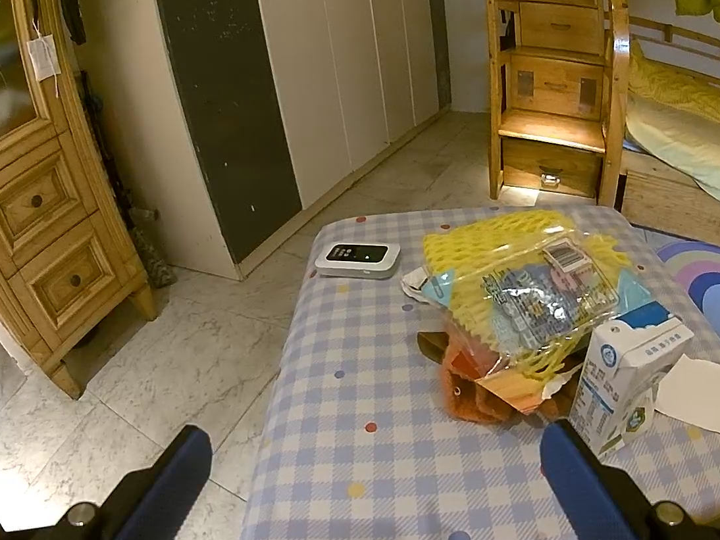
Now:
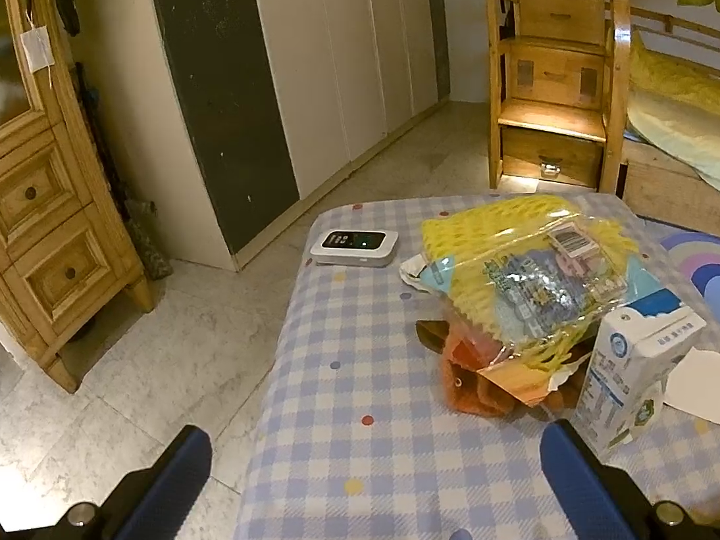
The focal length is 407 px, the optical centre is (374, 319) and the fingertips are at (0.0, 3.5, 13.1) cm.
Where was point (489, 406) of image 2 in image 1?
[487, 414]
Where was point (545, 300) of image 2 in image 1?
[540, 313]
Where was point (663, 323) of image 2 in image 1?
[651, 334]
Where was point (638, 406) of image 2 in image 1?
[629, 413]
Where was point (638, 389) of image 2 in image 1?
[628, 397]
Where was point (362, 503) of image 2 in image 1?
[364, 506]
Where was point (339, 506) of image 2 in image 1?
[343, 508]
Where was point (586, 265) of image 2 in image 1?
[579, 279]
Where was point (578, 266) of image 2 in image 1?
[571, 280]
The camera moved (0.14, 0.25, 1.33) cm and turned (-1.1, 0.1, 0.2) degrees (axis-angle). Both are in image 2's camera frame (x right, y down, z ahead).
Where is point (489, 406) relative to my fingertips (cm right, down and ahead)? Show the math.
In image 1: (487, 414)
Lens distortion: small
Corrected for the turn = (487, 414) rotated by (1.1, -0.1, -0.2) degrees = (486, 405)
Shift in x = 486 − 489 = -3 px, too small to triangulate
Depth ≈ 28.1 cm
Right of the camera ≈ 8.3 cm
Down from the camera ≈ 6.3 cm
Offset = (right, down, depth) − fingertips = (8.3, 6.3, 28.1) − (0.0, 3.5, 13.1) = (8.3, 2.8, 15.0) cm
Between the fingers? no
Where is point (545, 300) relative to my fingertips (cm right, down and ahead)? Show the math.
In image 1: (540, 313)
Lens distortion: small
Corrected for the turn = (540, 313) rotated by (1.1, -0.1, -0.2) degrees = (539, 305)
Shift in x = 539 − 545 = -6 px, too small to triangulate
Depth ≈ 24.2 cm
Right of the camera ≈ 10.9 cm
Down from the camera ≈ -1.2 cm
Offset = (right, down, depth) − fingertips = (10.9, -1.2, 24.2) − (0.0, 3.5, 13.1) = (10.9, -4.7, 11.1) cm
Between the fingers? no
